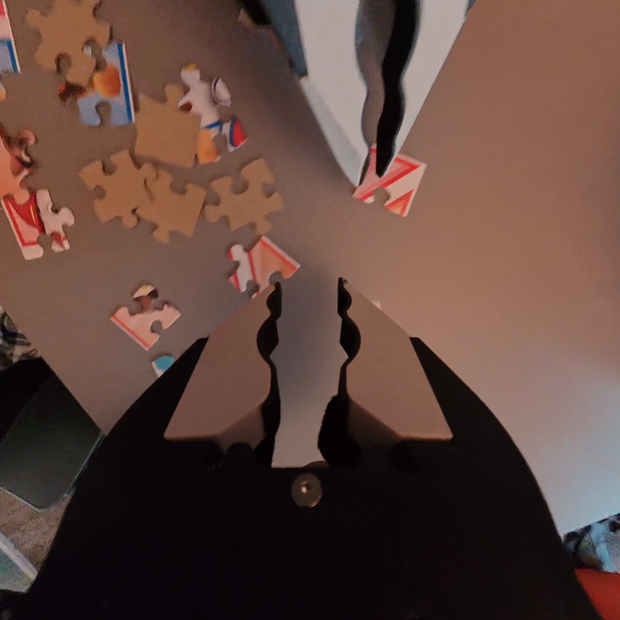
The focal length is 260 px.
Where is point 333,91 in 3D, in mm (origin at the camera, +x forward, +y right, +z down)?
(101, 9, -85)

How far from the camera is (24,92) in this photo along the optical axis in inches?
6.31

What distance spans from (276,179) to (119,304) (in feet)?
0.467

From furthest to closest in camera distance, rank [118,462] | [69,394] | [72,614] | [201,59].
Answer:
1. [69,394]
2. [201,59]
3. [118,462]
4. [72,614]

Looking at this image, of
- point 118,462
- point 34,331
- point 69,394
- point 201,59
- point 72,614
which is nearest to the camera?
point 72,614

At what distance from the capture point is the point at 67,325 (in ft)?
0.623

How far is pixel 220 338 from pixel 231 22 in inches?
7.46

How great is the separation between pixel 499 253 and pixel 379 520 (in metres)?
0.193

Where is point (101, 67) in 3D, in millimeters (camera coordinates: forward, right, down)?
(158, -126, -147)

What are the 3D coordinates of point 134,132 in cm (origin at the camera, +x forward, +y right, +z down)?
(16.5, -11.1, -11.2)

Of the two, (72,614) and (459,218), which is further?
(459,218)

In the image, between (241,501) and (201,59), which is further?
(201,59)

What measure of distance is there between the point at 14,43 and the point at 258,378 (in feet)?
0.829

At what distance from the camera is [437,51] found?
10.1 centimetres

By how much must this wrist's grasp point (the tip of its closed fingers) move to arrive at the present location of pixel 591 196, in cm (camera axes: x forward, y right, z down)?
(1.8, 18.4, -5.9)

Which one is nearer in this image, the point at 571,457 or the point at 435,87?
the point at 435,87

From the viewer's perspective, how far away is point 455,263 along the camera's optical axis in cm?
18.0

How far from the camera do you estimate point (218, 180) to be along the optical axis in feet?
0.558

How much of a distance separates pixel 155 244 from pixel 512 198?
0.241 metres

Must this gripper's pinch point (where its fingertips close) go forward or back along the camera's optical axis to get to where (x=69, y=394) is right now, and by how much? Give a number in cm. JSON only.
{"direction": "forward", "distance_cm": 15.3}

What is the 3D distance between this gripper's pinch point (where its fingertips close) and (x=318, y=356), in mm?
66

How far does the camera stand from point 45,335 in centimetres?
19.1

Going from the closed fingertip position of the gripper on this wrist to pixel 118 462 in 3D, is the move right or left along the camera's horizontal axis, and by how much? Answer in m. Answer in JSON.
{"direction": "left", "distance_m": 0.042}

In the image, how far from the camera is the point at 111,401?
0.663ft

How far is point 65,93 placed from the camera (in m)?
0.160

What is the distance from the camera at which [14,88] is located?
160 millimetres
